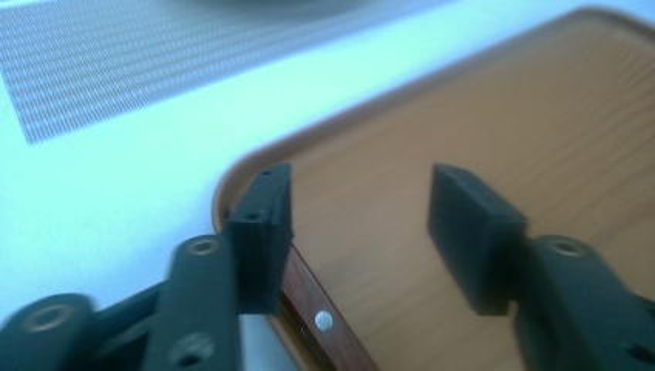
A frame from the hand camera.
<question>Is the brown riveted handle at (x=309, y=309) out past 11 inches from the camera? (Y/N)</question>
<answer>N</answer>
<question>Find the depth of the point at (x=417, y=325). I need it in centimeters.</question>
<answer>13.0 centimeters</answer>
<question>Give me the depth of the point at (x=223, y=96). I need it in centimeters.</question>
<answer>20.1 centimeters</answer>
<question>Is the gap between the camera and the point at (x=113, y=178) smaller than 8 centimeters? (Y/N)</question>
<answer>N</answer>
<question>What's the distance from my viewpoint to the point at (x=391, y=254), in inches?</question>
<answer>5.8 inches</answer>
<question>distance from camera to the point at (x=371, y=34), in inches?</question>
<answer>10.2 inches</answer>
